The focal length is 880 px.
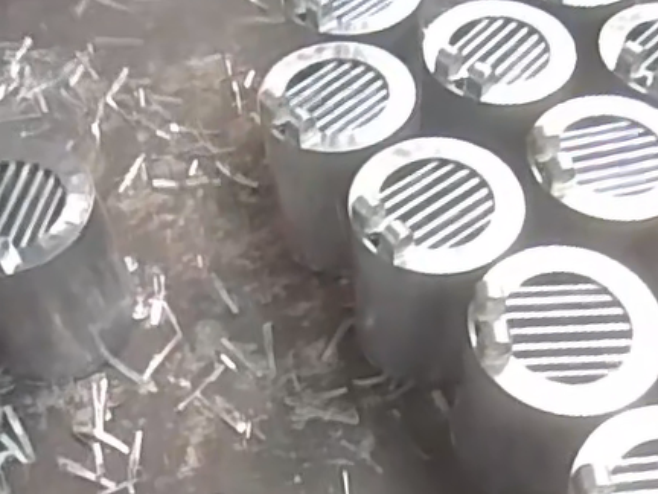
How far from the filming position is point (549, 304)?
407 mm

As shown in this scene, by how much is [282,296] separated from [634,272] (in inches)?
8.57

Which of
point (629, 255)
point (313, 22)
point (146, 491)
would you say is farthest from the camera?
point (313, 22)

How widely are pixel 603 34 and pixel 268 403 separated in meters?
0.287

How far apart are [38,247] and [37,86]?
262 mm

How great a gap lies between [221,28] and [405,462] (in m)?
0.378

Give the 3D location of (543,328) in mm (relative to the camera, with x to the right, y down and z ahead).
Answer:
(98, 37, 398)

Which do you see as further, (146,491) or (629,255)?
(146,491)

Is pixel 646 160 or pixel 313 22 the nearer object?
pixel 646 160

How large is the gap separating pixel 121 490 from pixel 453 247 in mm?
218

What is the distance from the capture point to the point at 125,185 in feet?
1.950

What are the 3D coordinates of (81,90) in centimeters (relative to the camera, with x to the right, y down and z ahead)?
(-18.0, -11.4, 64.7)

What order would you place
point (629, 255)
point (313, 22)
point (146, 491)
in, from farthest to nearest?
point (313, 22) > point (146, 491) > point (629, 255)

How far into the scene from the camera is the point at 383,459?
0.474 m

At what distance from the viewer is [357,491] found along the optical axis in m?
0.464

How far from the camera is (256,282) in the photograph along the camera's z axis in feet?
1.797

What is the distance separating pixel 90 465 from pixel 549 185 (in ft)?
0.937

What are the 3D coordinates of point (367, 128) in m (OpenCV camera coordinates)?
(0.021, -0.063, 0.471)

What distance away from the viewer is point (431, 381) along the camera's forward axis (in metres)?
0.499

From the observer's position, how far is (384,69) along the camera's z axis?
1.629 feet

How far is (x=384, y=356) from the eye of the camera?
509 mm

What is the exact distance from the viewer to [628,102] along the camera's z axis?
47.6 cm

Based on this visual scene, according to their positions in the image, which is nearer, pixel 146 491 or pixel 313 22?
pixel 146 491
